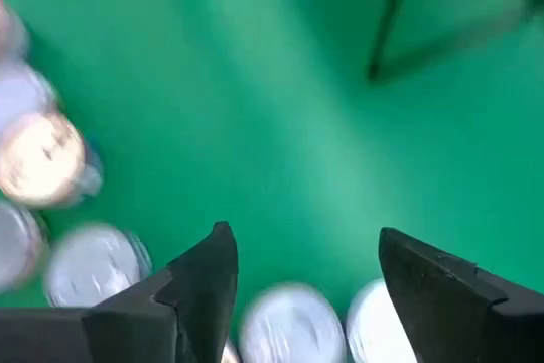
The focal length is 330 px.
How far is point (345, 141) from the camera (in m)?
0.331
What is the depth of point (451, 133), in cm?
32.7
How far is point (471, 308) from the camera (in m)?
0.063
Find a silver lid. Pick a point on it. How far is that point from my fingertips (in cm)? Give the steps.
Where the fingertips would meet: pixel (313, 239), depth ≈ 10.9 cm
Silver lid: pixel (292, 323), depth ≈ 26.3 cm
Forward = object depth − fingertip depth = 26.3 − 10.9 = 15.4 cm
Right of the fingertips ≈ -0.2 cm
Down from the fingertips ≈ 9.4 cm
Straight-line distance = √(forward² + right² + down²) = √(15.4² + (-0.2)² + 9.4²) = 18.0 cm
